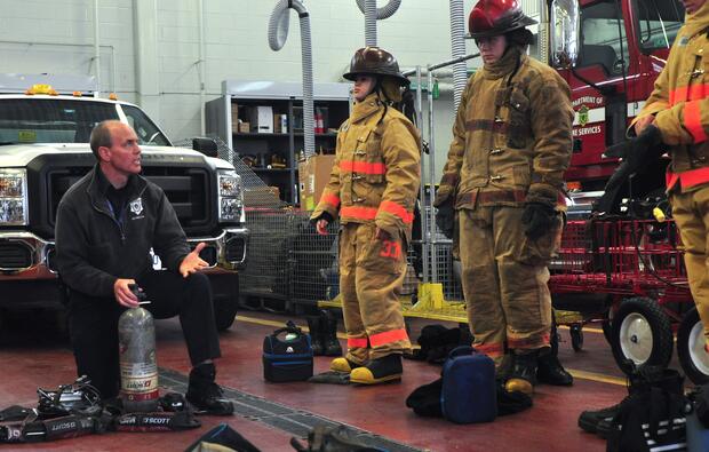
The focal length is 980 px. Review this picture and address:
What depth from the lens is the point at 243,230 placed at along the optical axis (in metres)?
7.68

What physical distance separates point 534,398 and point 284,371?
1496 mm

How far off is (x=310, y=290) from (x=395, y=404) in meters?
3.93

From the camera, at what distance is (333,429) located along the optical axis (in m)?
3.22

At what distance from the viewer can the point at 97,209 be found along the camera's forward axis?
15.8 ft

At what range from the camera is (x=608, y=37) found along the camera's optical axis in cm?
867

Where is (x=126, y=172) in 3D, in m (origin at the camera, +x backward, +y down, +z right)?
(-4.94, -0.27, -1.16)

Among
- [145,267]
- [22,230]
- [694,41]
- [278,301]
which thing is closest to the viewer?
[694,41]

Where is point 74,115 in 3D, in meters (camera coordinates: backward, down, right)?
(-8.20, -0.93, -2.35)

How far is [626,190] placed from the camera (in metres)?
4.39

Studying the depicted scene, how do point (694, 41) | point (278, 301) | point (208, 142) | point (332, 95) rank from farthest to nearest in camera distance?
point (332, 95) → point (278, 301) → point (208, 142) → point (694, 41)

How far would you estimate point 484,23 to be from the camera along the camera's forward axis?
5.08 m

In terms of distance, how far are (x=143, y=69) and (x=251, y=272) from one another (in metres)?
6.81

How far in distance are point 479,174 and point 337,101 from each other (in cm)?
1127

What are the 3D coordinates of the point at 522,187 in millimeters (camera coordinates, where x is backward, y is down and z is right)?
(-5000, -199, 859)

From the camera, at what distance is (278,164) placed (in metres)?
15.8

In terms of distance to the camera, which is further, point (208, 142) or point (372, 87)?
point (208, 142)

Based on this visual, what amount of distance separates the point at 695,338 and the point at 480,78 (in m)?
1.82

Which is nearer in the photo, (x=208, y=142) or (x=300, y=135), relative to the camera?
(x=208, y=142)

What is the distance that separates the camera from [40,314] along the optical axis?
31.3 feet

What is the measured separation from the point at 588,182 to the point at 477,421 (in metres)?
4.84

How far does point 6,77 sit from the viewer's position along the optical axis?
13.9 meters

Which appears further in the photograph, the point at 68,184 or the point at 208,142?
the point at 208,142
